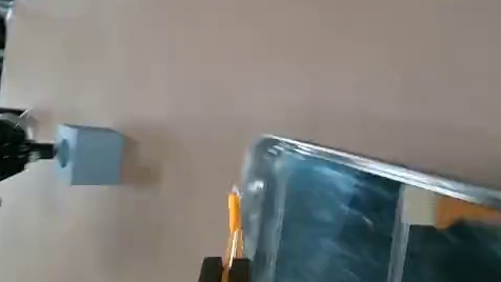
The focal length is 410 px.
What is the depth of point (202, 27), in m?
0.535
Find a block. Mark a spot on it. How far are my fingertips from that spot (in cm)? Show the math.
Where the fingertips would meet: at (230, 275), depth ≈ 15.6 cm
Block: at (88, 159), depth ≈ 65.7 cm
Forward = object depth - fingertip depth = 65.7 - 15.6 = 50.1 cm
Right of the fingertips ≈ -25.6 cm
Down from the fingertips ≈ -1.1 cm
Straight-line distance = √(forward² + right² + down²) = √(50.1² + (-25.6)² + (-1.1)²) = 56.3 cm
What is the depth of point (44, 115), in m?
1.079
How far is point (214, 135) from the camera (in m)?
0.494
